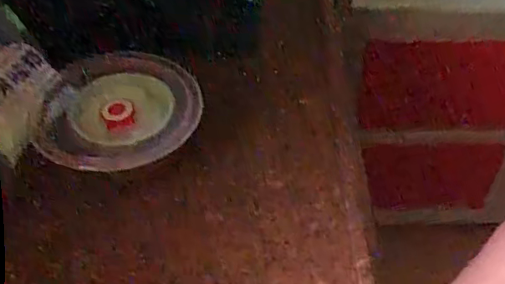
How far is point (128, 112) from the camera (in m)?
0.493
